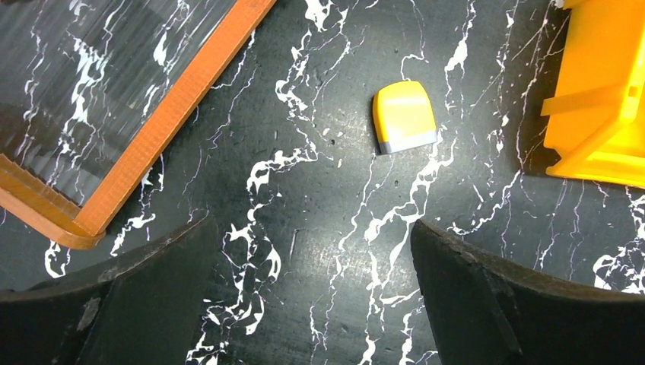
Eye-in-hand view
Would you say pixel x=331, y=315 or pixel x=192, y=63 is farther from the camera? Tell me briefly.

It's pixel x=331, y=315.

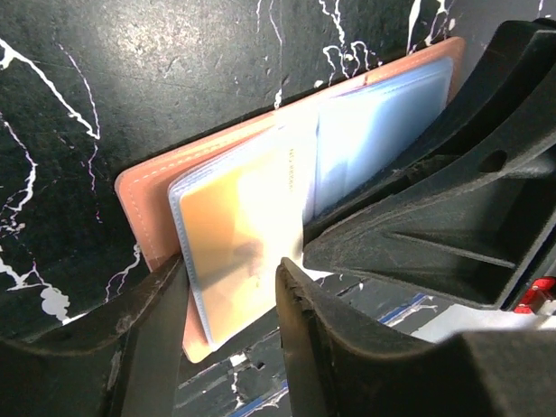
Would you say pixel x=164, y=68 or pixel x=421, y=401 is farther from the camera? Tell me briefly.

It's pixel x=164, y=68.

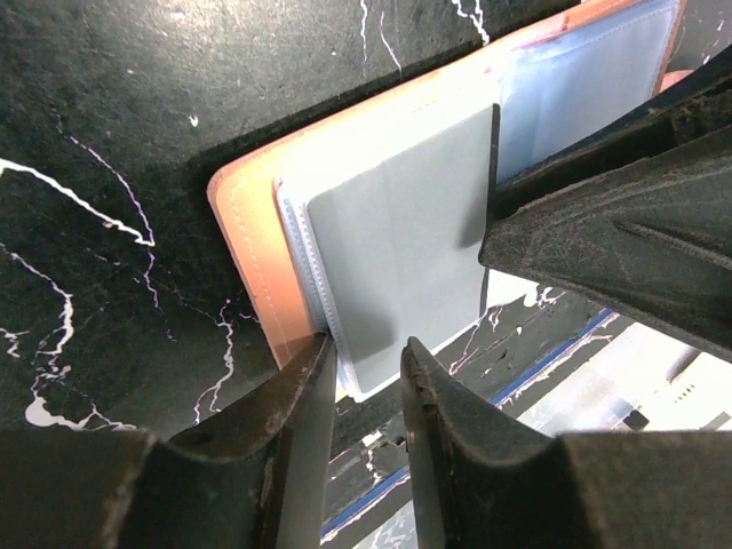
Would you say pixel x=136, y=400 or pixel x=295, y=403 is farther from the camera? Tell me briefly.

It's pixel x=136, y=400.

